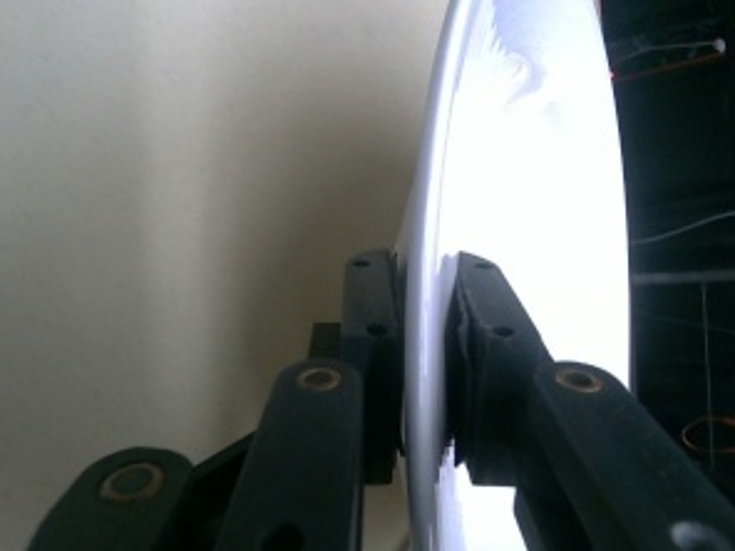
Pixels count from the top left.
The Euclidean distance from the tray at (547, 182) to the plate at (507, 234) measures 3 cm.
From the spot at pixel (184, 306) to the spot at pixel (371, 227) it is 8 cm.
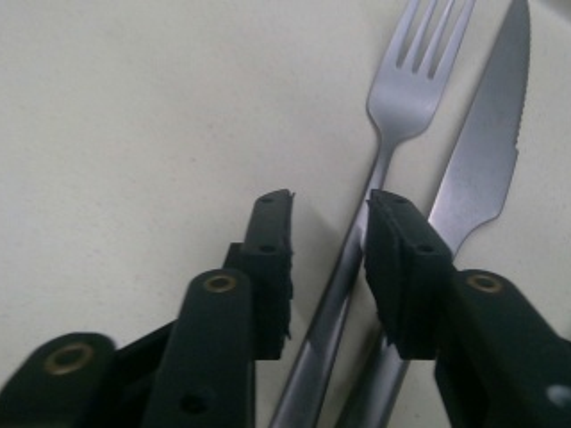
The Euclidean distance from the spot at pixel (120, 236) to the fork at (386, 134) measures 9 cm.
From the spot at pixel (463, 339) to the spot at pixel (405, 195) it is 7 cm.
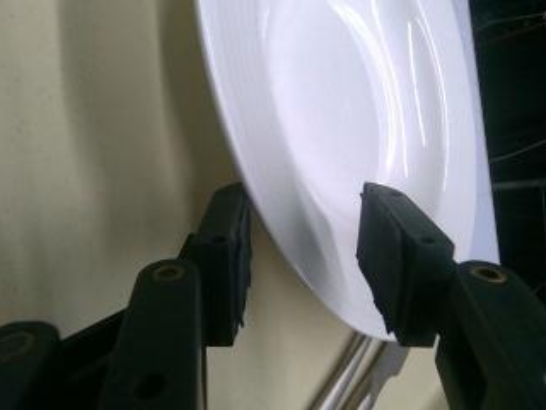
The Euclidean distance from the spot at pixel (275, 210) to the plate at (342, 103) measures 10 cm.
From the spot at pixel (367, 74) to the spot at pixel (405, 105) it is 3 cm.
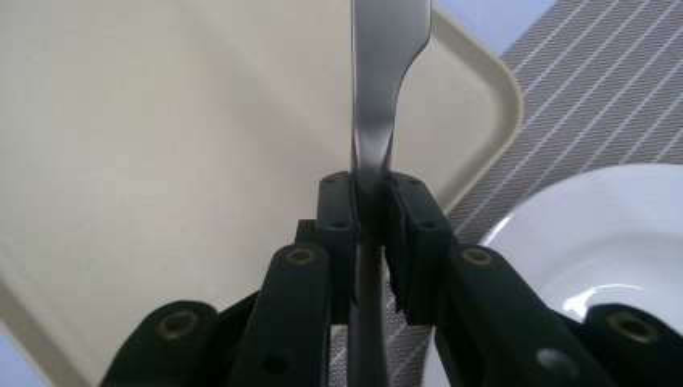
The Euclidean distance from the knife at (379, 95) to the spot at pixel (453, 342) measures 7 cm.
From the spot at pixel (324, 105) to the spot at pixel (363, 70) it is 9 cm.
